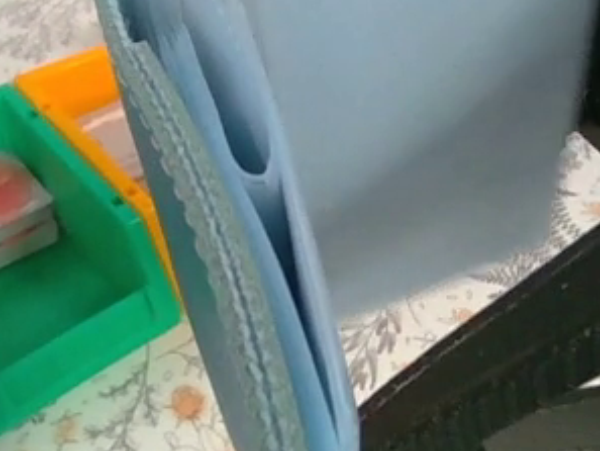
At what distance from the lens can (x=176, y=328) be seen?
53.1 cm

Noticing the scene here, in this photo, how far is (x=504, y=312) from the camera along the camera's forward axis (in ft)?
0.327

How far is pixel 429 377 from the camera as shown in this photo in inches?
4.00

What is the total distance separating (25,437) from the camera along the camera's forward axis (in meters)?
0.474

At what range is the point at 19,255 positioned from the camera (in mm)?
543

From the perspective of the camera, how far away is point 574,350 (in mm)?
95

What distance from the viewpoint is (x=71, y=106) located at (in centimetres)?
57.2

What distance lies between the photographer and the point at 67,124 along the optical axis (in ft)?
1.707

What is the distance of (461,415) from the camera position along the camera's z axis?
0.329 ft

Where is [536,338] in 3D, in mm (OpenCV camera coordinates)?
(26, 12, 96)

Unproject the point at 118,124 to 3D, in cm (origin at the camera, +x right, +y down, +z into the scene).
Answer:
(-12.1, -6.7, 58.5)

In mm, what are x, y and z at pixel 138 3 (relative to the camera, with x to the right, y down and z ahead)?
(-16, -21, 84)
